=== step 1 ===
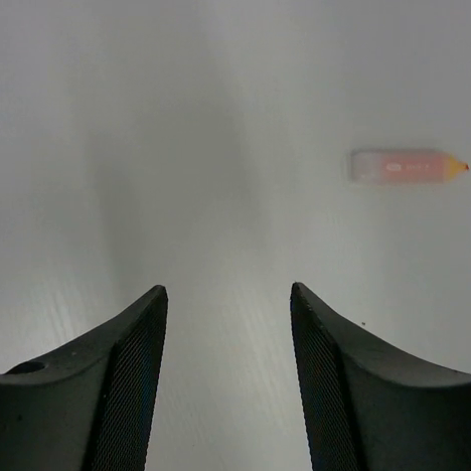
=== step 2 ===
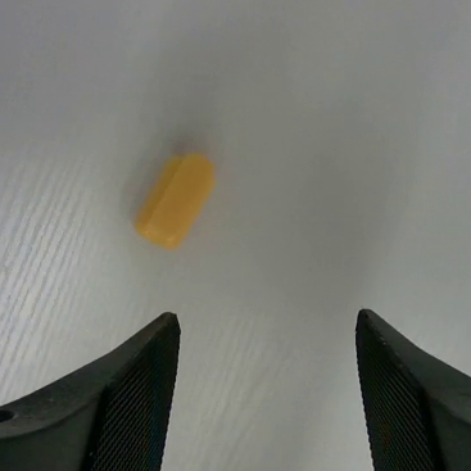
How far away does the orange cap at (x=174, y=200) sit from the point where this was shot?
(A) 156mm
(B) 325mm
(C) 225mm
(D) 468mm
C
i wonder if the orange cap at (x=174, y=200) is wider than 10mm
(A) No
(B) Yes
B
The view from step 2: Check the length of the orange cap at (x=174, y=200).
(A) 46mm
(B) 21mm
A
